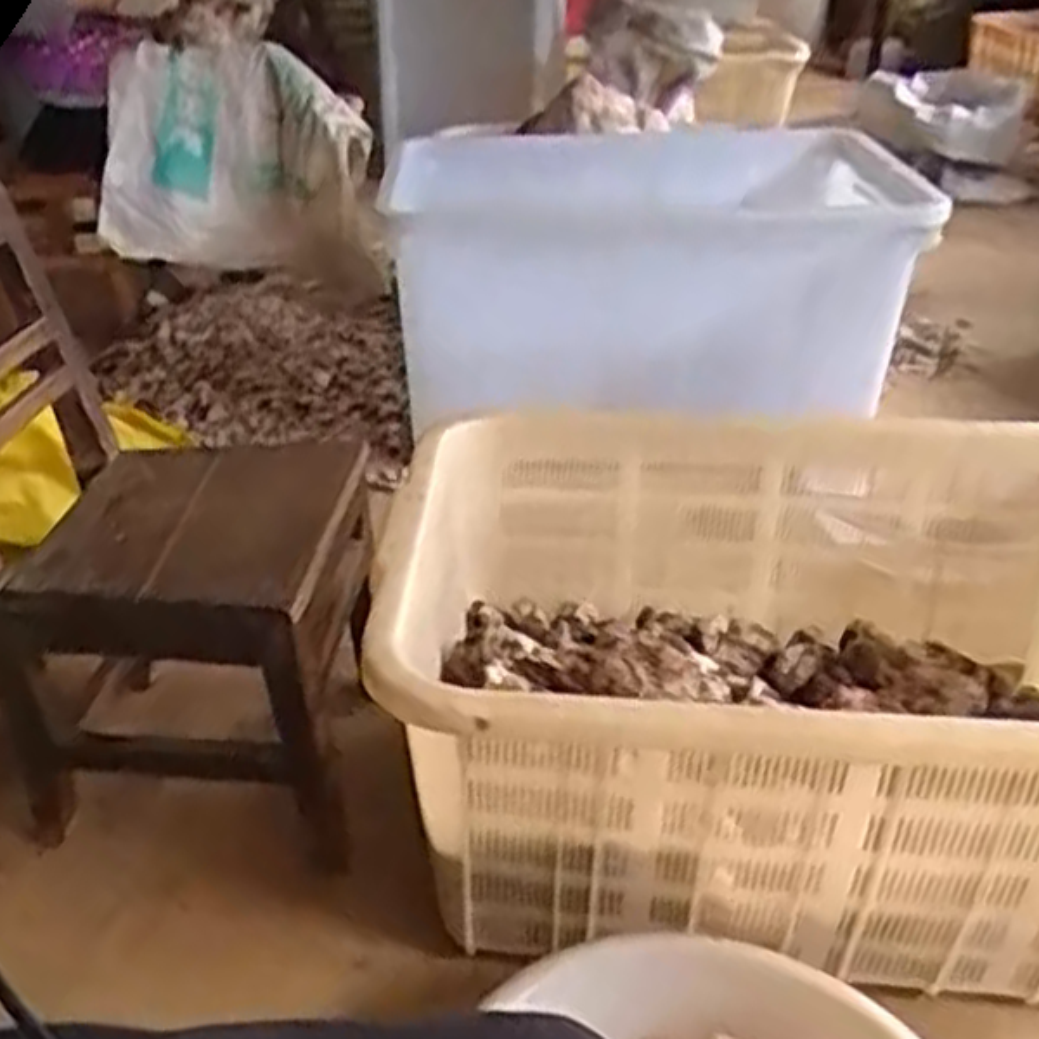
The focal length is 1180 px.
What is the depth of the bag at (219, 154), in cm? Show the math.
Edges: (106, 153), (371, 151)
True span ~ 42.0 cm
Span in the image = sqrt((371 - 106)**2 + (153 - 151)**2) = 265 px
Depth = focal length * true span / span in the image = 1180 * 42.0 / 265 = 187.0 cm
